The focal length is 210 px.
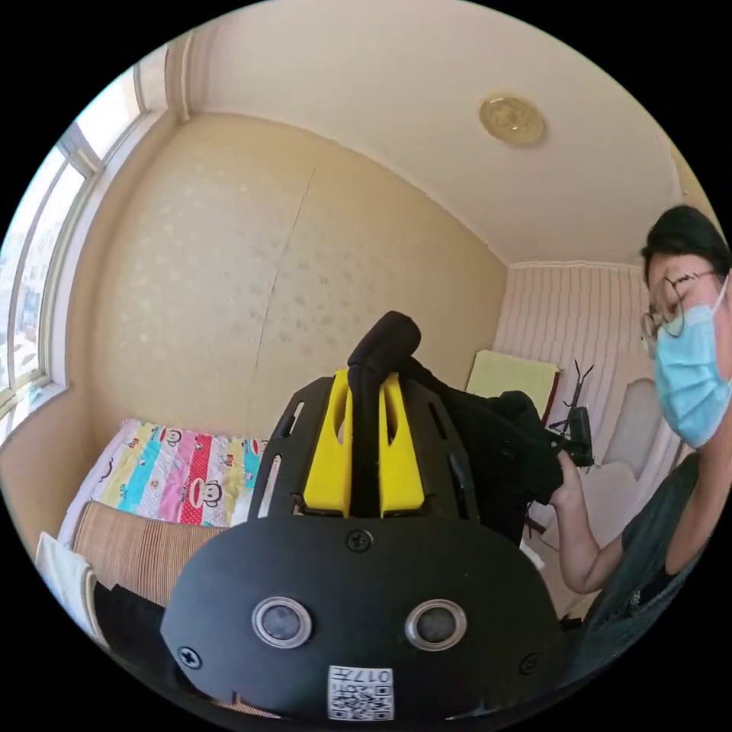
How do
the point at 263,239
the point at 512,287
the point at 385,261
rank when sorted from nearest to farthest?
1. the point at 263,239
2. the point at 385,261
3. the point at 512,287

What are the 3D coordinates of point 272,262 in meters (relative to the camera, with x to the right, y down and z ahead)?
(-0.649, -0.744, 1.241)

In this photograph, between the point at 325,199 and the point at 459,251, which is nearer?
the point at 325,199

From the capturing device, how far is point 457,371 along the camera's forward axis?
230.4 cm

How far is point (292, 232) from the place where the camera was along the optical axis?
125.1 cm

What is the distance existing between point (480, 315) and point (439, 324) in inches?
29.46

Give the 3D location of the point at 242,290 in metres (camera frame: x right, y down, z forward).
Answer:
(-0.823, -0.536, 1.183)

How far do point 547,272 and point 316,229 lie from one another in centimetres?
280.3

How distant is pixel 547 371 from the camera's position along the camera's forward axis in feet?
5.642

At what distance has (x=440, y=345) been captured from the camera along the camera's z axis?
2.095 meters

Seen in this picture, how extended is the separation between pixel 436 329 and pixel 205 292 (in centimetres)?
195.8

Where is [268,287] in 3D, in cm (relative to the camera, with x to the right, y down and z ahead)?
(-67.2, -57.5, 126.4)

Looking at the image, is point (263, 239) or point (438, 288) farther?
point (438, 288)

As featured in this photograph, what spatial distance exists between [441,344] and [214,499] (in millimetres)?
2193

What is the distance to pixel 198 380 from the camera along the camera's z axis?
113.8cm

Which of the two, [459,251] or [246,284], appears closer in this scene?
[246,284]

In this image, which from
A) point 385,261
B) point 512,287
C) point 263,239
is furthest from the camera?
point 512,287

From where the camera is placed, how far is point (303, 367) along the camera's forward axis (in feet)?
4.891

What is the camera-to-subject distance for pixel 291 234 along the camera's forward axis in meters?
1.252

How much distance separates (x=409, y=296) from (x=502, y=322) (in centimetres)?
159.8

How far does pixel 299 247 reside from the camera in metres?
1.300

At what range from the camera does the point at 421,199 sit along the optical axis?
5.504 feet

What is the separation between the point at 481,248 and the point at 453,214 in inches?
23.09
